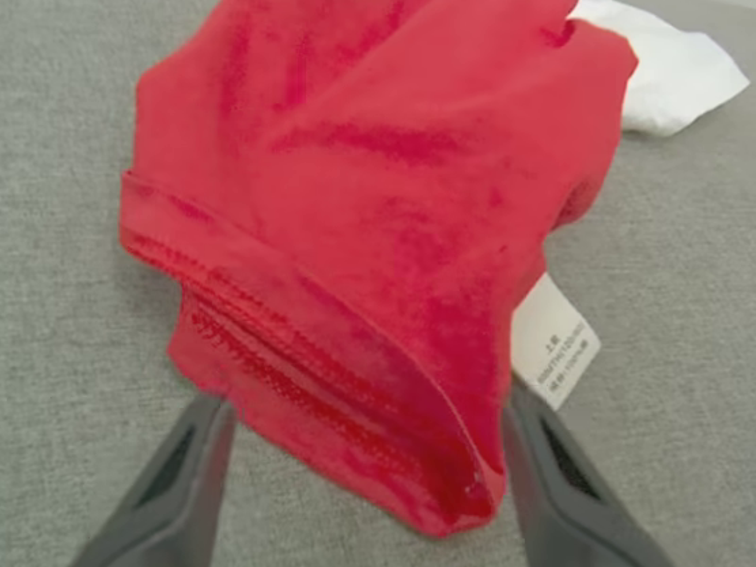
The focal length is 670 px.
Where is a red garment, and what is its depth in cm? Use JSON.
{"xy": [378, 129], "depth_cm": 17.6}
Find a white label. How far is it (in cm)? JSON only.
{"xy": [552, 340], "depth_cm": 17.5}
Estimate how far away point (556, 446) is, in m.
0.09
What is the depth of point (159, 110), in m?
0.16
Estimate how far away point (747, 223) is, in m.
0.24
